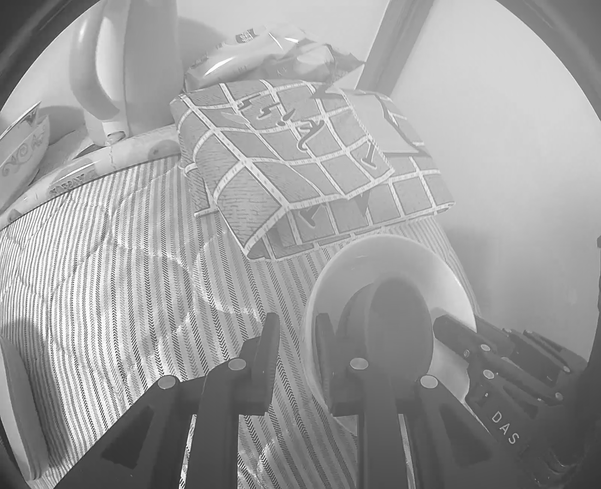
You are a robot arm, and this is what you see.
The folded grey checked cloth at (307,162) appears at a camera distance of 178 millimeters.
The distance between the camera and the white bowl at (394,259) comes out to 144 millimeters.
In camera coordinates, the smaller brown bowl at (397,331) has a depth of 131 millimeters.
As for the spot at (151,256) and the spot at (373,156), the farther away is the spot at (373,156).
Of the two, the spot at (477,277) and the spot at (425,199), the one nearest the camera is the spot at (425,199).
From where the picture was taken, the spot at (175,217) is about 174 millimeters away.
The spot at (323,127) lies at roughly 195 millimeters from the camera.
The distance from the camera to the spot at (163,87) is 171 millimeters.
